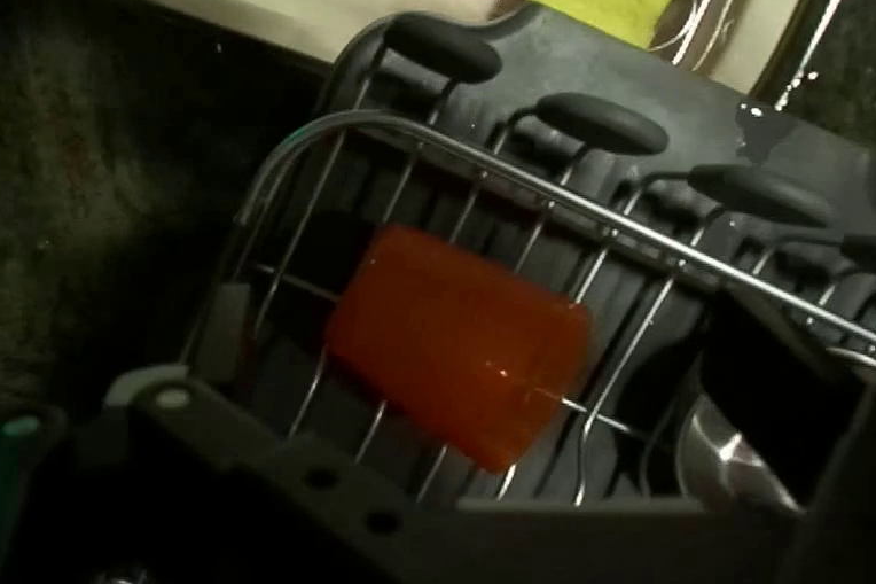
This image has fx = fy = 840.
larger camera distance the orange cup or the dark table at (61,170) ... The dark table.
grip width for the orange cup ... 8.9 centimeters.
